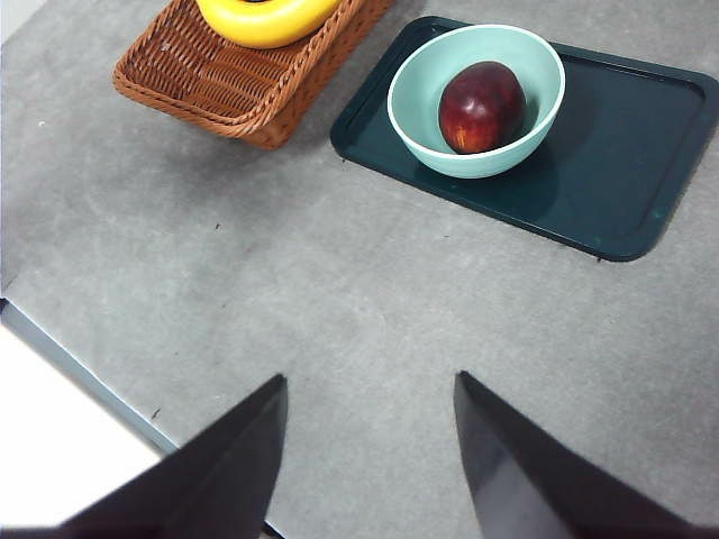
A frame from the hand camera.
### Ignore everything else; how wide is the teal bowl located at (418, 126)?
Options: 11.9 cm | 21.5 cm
11.9 cm

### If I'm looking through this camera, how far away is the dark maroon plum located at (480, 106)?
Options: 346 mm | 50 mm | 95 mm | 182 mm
346 mm

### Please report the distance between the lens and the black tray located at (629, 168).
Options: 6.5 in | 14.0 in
14.0 in

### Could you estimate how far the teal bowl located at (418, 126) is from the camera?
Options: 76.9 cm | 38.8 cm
38.8 cm

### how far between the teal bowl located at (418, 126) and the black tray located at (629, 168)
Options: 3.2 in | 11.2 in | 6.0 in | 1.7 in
6.0 in

